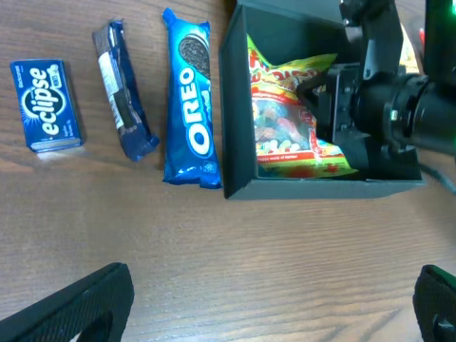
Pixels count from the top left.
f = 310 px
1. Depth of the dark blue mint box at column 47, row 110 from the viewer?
0.257m.
